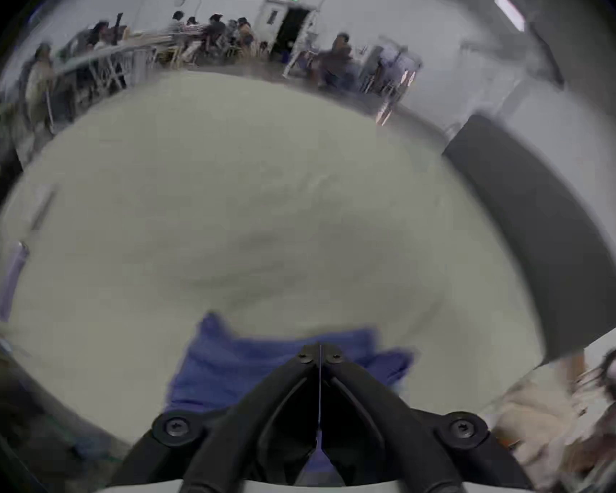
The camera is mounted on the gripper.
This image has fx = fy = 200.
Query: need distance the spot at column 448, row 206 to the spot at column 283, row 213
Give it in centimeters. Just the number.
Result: 63.7
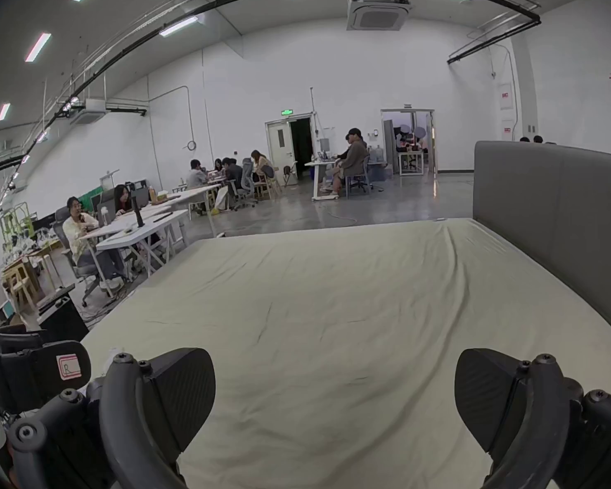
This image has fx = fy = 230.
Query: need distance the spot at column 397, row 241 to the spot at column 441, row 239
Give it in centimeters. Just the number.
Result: 23.6
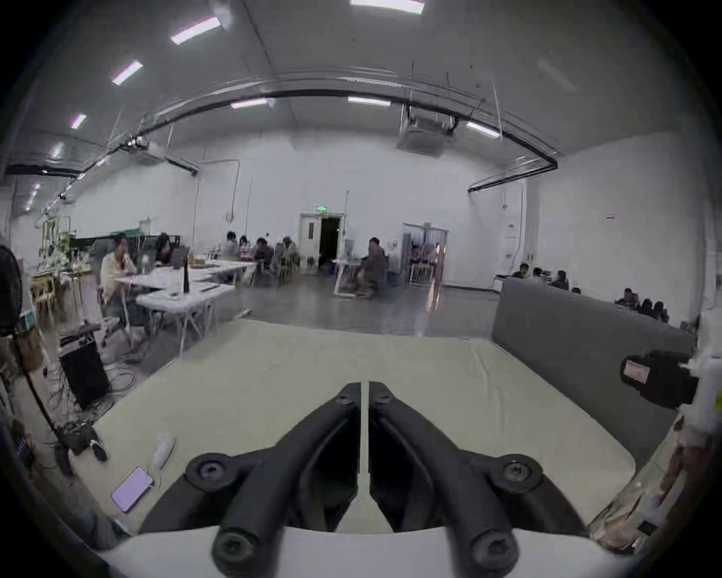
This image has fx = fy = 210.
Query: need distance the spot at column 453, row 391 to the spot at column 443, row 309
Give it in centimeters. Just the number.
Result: 392.9
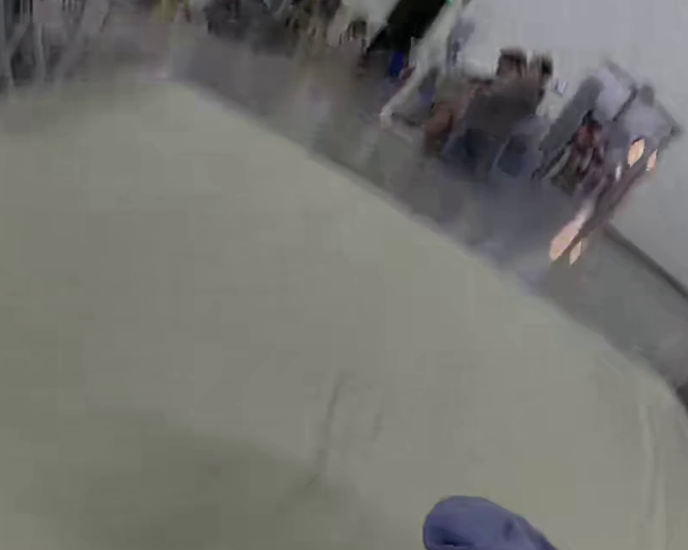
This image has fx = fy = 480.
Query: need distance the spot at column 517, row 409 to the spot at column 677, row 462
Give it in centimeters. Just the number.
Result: 55.6
